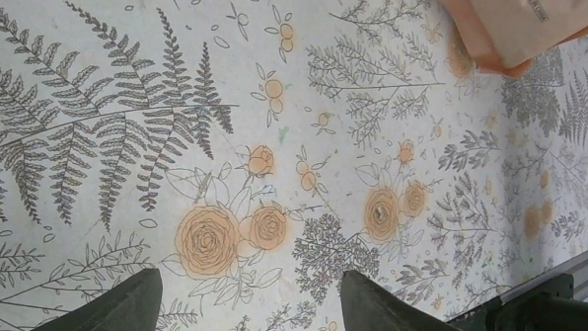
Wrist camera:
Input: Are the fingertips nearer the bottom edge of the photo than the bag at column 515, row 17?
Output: Yes.
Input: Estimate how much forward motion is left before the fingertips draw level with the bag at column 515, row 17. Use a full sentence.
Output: Along where the gripper points, the separation between its tips and the bag is 25.1 cm.
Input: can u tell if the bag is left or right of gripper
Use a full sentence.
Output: The bag lies to the gripper's right.
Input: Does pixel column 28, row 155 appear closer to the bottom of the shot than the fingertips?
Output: No.
